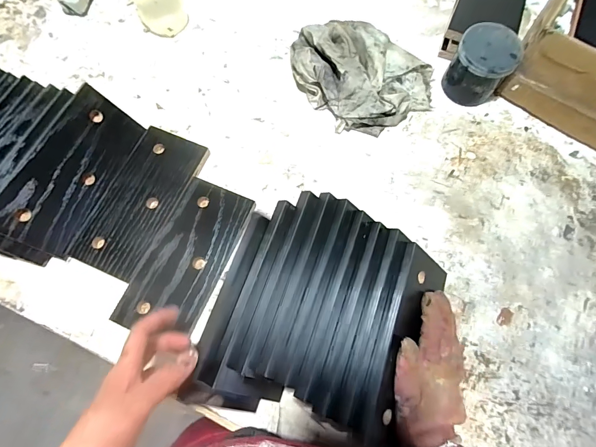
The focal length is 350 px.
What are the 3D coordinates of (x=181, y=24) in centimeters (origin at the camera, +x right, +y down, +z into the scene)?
(-19.0, -32.3, 56.7)

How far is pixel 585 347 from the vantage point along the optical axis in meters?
0.427

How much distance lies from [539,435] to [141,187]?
1.855 ft

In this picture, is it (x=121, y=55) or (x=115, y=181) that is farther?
(x=121, y=55)

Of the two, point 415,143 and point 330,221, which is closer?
point 330,221

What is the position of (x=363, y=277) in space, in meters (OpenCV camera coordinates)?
(0.070, 0.059, 0.375)

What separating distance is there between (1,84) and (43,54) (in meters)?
0.157

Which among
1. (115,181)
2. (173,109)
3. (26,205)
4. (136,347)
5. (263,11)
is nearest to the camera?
(136,347)

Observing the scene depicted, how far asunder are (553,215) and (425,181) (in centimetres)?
17.7

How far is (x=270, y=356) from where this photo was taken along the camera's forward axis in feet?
1.143

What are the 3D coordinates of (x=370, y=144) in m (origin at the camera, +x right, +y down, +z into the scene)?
(0.106, -0.116, 0.512)

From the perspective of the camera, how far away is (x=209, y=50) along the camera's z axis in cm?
56.4

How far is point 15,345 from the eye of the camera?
4.274ft

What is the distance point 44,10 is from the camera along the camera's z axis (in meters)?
0.584

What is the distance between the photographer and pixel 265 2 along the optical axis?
61.9 centimetres

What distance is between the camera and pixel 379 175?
0.499 meters

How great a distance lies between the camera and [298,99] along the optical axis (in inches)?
21.09

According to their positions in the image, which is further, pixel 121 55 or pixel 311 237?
pixel 121 55

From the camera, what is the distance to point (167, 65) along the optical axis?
0.557m

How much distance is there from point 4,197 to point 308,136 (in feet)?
1.254

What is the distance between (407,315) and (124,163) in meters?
0.412

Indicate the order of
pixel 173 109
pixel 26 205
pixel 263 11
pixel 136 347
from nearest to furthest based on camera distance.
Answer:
1. pixel 136 347
2. pixel 26 205
3. pixel 173 109
4. pixel 263 11

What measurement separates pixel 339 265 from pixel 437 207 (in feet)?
0.631
